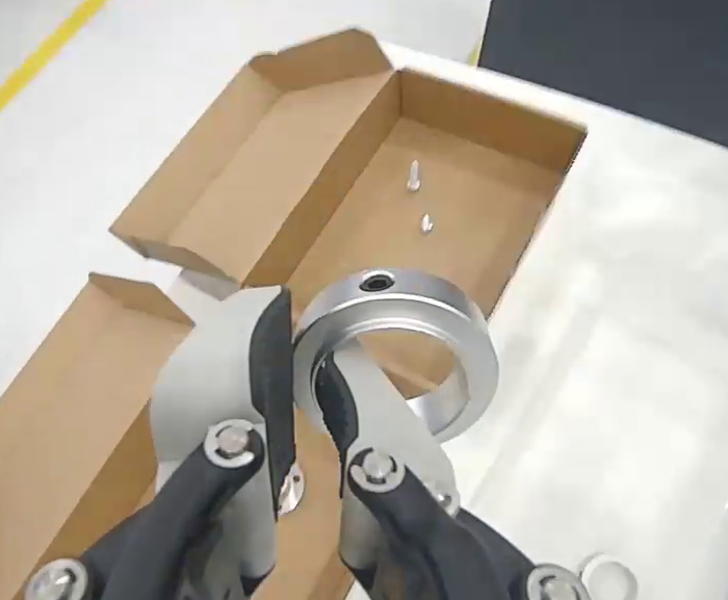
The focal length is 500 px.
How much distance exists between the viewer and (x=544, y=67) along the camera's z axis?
1.308 metres

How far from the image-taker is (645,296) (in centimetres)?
52.6

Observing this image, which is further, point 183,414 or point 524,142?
point 524,142

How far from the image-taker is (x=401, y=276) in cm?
12.0

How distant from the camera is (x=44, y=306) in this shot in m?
1.345

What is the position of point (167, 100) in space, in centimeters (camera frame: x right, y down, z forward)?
(-66.1, -67.9, 166.3)

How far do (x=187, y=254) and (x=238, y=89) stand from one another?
31.6 centimetres

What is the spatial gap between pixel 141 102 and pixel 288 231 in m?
1.469

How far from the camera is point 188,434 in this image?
90 mm

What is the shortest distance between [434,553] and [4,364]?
1.579m

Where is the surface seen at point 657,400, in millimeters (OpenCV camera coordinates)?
(270, 93, 478)

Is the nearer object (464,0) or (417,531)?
(417,531)

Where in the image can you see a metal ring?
(420, 297)

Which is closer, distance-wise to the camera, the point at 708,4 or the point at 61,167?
the point at 708,4

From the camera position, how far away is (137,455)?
1.405 ft

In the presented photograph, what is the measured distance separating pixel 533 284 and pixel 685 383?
165 mm

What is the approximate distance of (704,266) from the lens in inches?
21.24

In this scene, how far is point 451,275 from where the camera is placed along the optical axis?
0.538 metres
